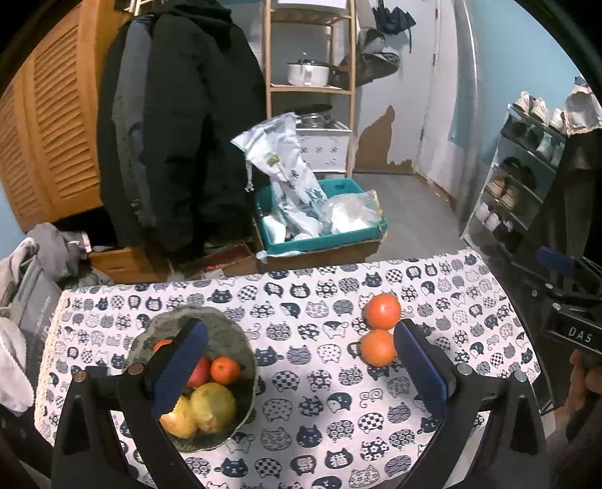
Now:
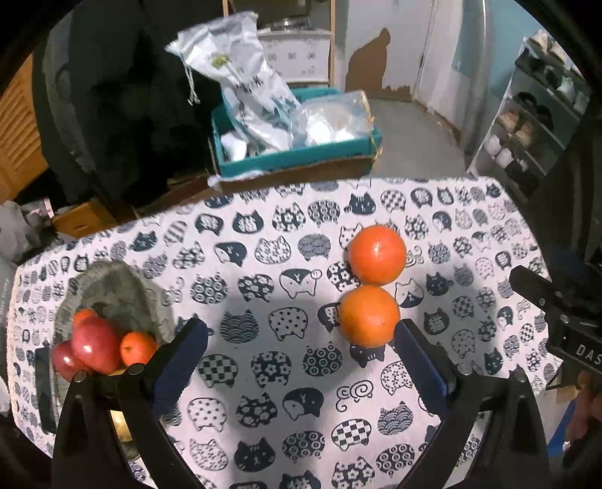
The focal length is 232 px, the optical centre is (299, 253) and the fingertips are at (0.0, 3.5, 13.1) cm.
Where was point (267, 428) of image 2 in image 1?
[317, 418]
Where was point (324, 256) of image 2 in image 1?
[349, 314]
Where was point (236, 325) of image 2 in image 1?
[297, 354]
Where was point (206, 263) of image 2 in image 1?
[275, 315]
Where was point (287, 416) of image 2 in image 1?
[329, 410]
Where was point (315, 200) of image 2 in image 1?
[343, 277]
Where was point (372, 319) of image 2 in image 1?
[381, 348]
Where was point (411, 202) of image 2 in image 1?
[406, 276]
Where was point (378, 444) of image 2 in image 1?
[389, 429]
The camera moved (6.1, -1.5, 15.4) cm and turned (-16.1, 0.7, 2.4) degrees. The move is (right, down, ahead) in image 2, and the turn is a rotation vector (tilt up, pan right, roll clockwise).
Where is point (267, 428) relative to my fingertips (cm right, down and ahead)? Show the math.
Same point in image 1: (317, 418)
Lens distortion: significant, but it mostly cancels in the depth
Corrected for the turn = (317, 418) rotated by (16.1, -0.7, -2.4) degrees = (317, 334)
Disparity in y = 334 − 428 = -94 px
Pixels from centre = 334 − 253 = 81 px
Depth = (focal length × move down − pixels from centre × move ahead) ÷ disparity = (232 × (-1.5) − 81 × 15.4) ÷ (-94) = (-348 − 1247.4) ÷ (-94) = -1595.4 ÷ (-94) = 17.0 cm
Right of the camera ≈ -3.0 cm
Down from the camera ≈ 16.3 cm
Offset = (right, down, depth) − fingertips = (-3.0, 16.3, 17.0) − (0.0, 3.5, 13.1) = (-3.0, 12.8, 3.9) cm
If I closed now, would that point be between the fingertips? no
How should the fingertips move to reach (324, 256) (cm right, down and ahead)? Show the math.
Same point in image 1: (349, 314)
Lens distortion: too large to triangulate
Depth ≈ 27.6 cm
Right of the camera = (x − centre x) × depth ÷ focal length = (324 − 299) × 27.6 ÷ 232 = 3.0 cm
Down from the camera = (y − centre y) × depth ÷ focal length = (256 − 253) × 27.6 ÷ 232 = 0.4 cm
Offset = (right, down, depth) − fingertips = (3.0, 0.4, 27.6) − (0.0, 3.5, 13.1) = (3.0, -3.1, 14.5) cm
If I closed now, would that point be between the fingertips? no
